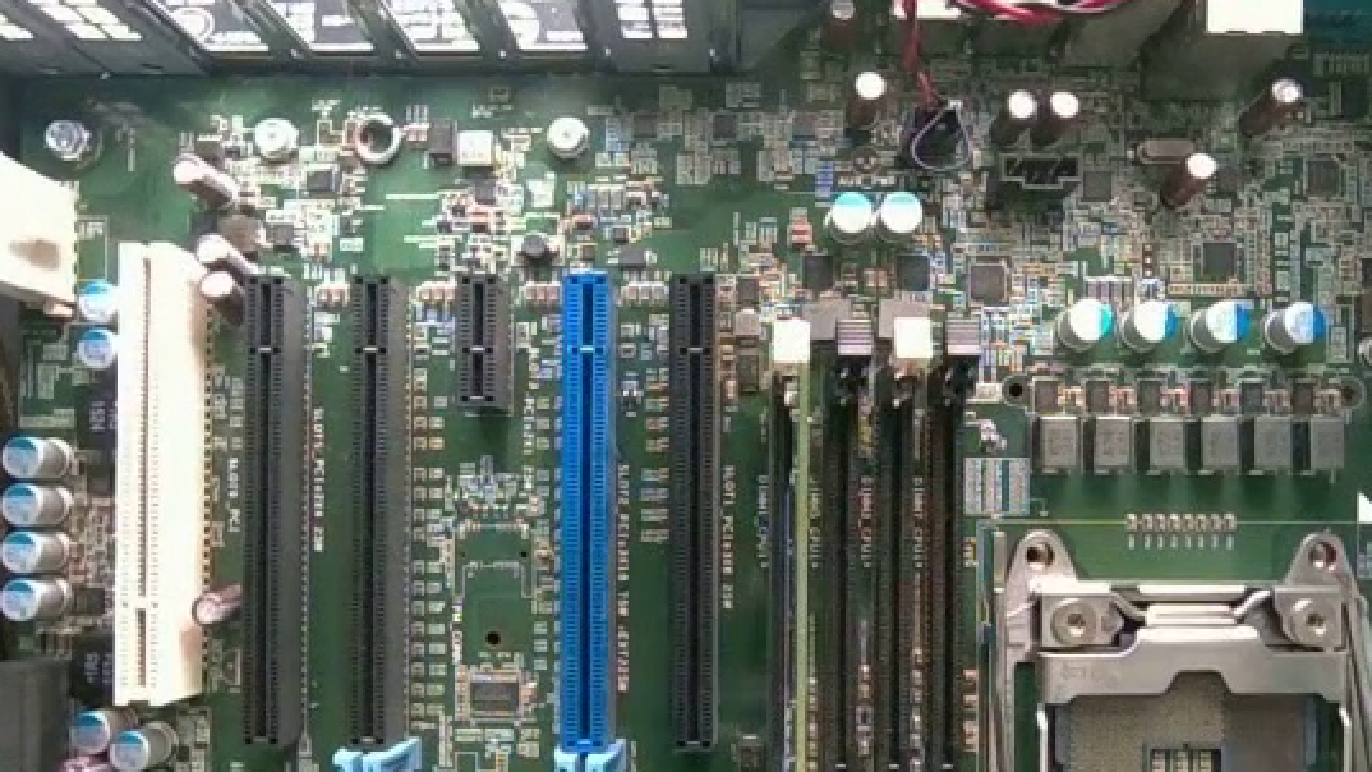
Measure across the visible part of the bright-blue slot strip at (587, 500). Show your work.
True size ≈ 9.0 cm
Edge pixels: (585, 753), (589, 275)
Size in pixels = √((589 − 585)² + (753 − 275)²) = 478 px
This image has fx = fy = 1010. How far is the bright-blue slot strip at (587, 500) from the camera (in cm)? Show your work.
Depth = focal length × true size / size in pixels = 1010 × 9.0 / 478 = 19.0 cm
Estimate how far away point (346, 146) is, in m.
0.200
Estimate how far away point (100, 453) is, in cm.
19.8
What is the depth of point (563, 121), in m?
0.199
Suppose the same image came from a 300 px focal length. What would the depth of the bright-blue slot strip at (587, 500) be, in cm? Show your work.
Depth = focal length × true size / size in pixels = 300 × 9.0 / 478 = 5.6 cm
